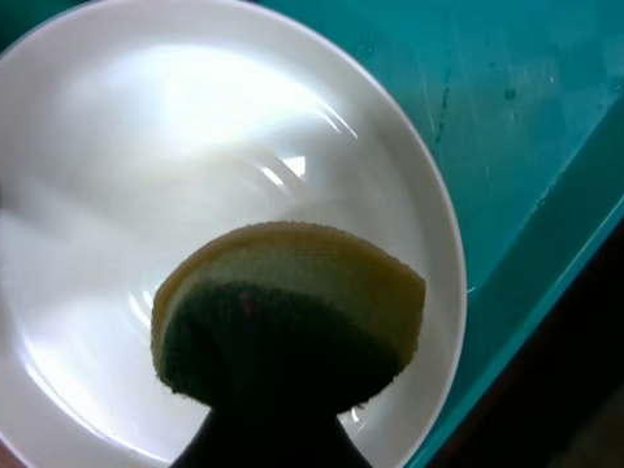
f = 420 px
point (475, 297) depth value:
146 mm
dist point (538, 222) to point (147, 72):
139 mm
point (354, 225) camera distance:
144 mm
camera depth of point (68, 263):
157 mm
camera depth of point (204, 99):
143 mm
